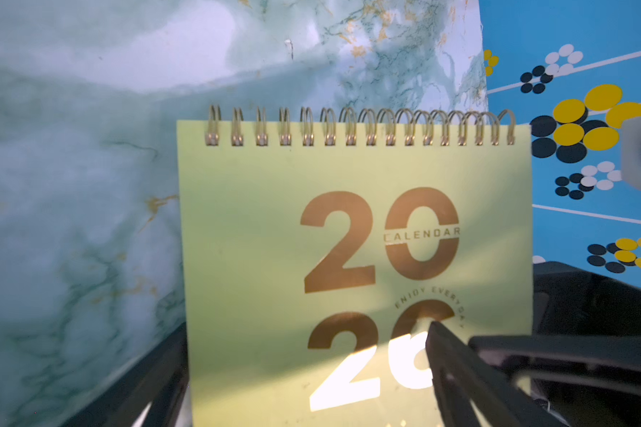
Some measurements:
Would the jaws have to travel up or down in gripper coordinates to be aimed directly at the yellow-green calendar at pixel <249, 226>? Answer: up
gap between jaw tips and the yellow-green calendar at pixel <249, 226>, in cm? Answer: 4.6 cm
